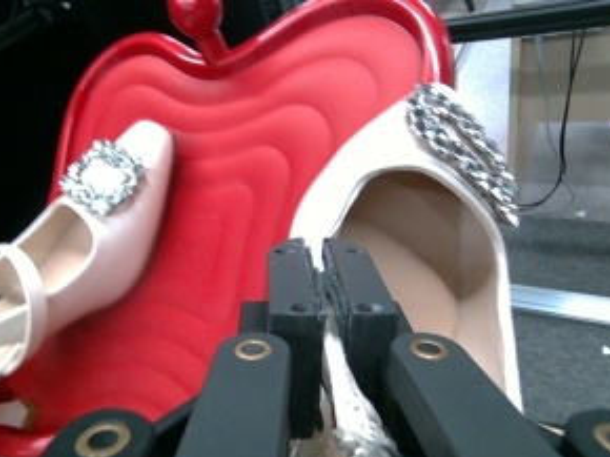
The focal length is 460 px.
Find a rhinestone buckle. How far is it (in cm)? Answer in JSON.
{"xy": [99, 182], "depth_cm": 26.0}
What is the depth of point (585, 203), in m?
1.478
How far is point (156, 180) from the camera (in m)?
0.265
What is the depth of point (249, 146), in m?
0.262
